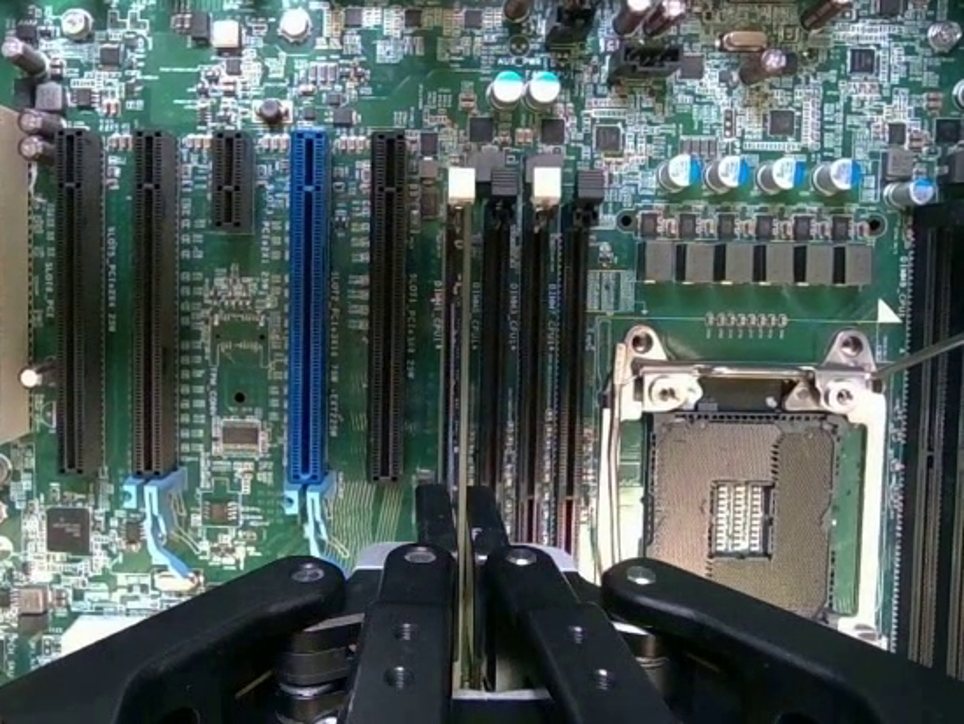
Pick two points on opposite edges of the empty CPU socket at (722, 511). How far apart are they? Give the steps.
True span: about 4.9 cm
Edge pixels: (650, 507), (828, 517)
Span in pixels = sqrt((828 - 650)^2 + (517 - 507)^2) = 178 px
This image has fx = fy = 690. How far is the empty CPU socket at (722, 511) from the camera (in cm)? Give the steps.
Distance = focal length * true span / span in pixels = 690 * 4.9 / 178 = 19.0 cm
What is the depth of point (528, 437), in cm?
18.3
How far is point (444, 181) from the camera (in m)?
0.184
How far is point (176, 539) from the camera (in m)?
0.189
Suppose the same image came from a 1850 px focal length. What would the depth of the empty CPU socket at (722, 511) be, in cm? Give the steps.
Distance = focal length * true span / span in pixels = 1850 * 4.9 / 178 = 50.9 cm
